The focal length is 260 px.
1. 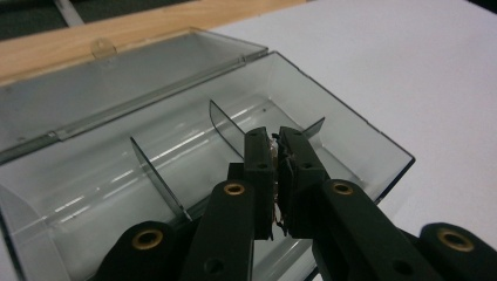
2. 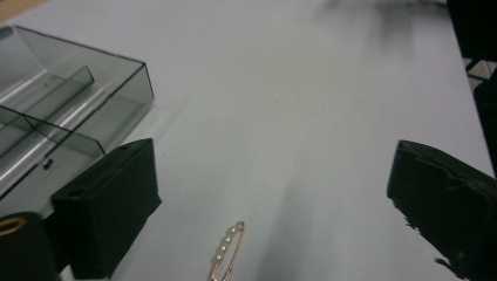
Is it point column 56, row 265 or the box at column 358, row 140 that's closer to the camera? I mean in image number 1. point column 56, row 265
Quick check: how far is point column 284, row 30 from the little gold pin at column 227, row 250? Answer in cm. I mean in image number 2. 26.8
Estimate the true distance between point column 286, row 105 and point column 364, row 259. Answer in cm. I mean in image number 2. 13.5
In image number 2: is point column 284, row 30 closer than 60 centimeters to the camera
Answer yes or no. Yes.
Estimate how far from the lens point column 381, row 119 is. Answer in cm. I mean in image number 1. 23.4
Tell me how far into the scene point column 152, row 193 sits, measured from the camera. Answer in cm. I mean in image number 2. 8.4
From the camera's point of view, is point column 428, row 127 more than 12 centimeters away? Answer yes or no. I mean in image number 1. Yes.
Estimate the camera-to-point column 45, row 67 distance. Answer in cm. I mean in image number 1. 22.9
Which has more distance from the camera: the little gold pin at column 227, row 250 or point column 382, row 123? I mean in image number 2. point column 382, row 123
